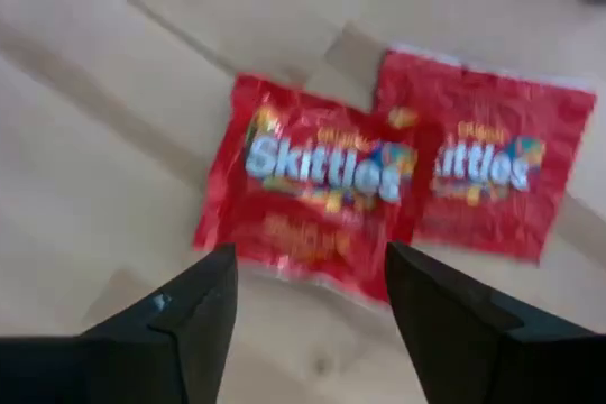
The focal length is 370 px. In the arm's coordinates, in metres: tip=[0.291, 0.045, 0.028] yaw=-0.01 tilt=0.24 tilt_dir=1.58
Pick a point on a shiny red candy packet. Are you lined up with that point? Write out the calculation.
Shiny red candy packet: at (319, 174)
Where the gripper would land: (313, 237)
Gap right in the image ≈ 0.002 m
Gap up in the image ≈ 0.024 m
Image right, in the arm's axes = (cos(yaw), sin(yaw)) = (cos(-0.01), sin(-0.01)) = (1.000, -0.010)
Image up, in the arm's axes = (-sin(yaw), cos(yaw)) = (0.010, 1.000)
Move = gap right × image right + gap up × image up = 0.002 × (1.000, -0.010) + 0.024 × (0.010, 1.000) = (0.002, 0.024) m
New position = tip + move = (0.291, 0.045) + (0.002, 0.024) = (0.293, 0.069) m
Distance to move = √(0.002² + 0.024²) = 0.024 m
Lined up (within 0.02 m)? 0.024 ≥ 0.02, so no
